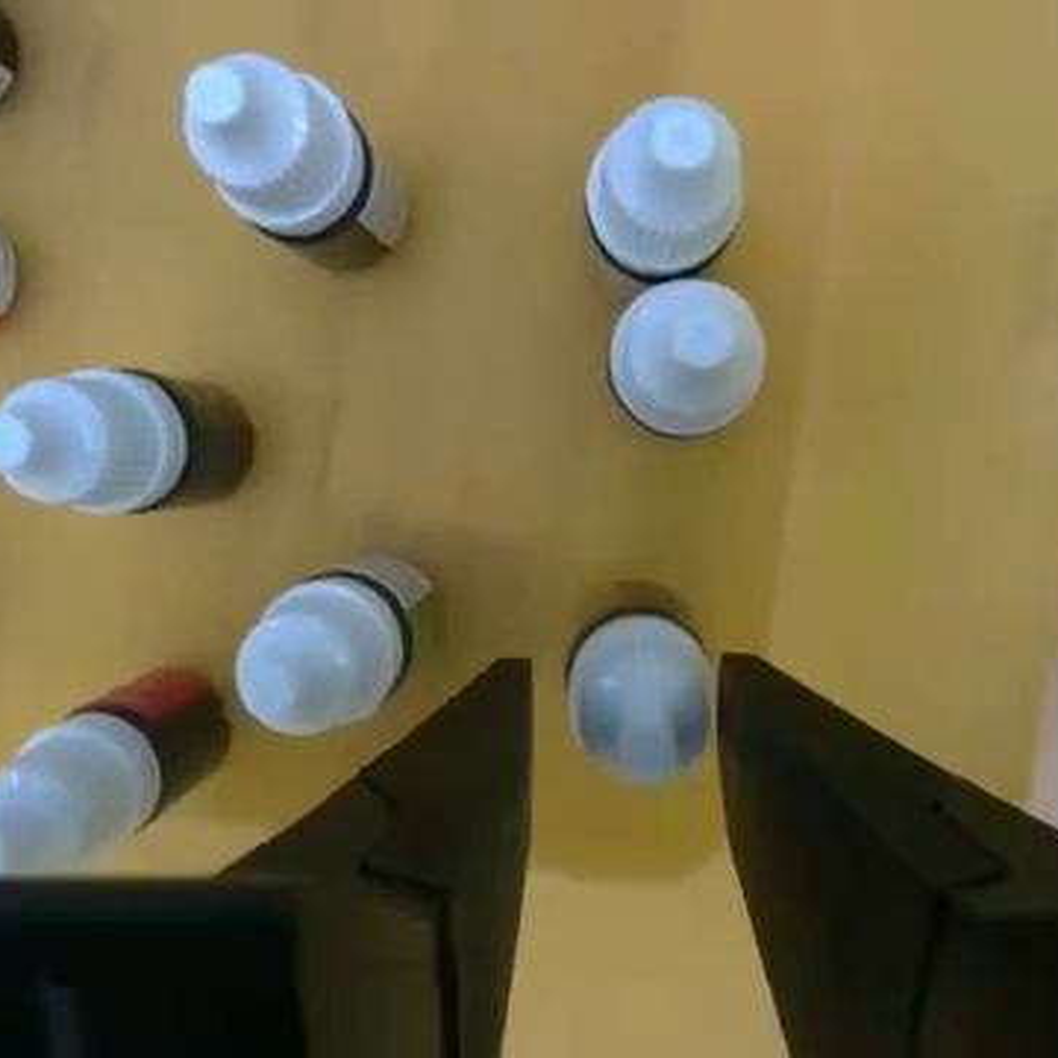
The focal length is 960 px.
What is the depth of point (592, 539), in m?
0.14
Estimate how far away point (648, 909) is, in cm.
14.7
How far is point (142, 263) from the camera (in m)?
0.14
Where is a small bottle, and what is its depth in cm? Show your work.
Position in the image: (280, 145)
Edge pixels: (229, 208), (352, 116)
Apparent span = √((352 - 229)² + (208 - 116)²) = 154 px
True span ≈ 1.8 cm
Distance from the camera = focal length × true span / apparent span = 960 × 1.8 / 154 = 11.2 cm
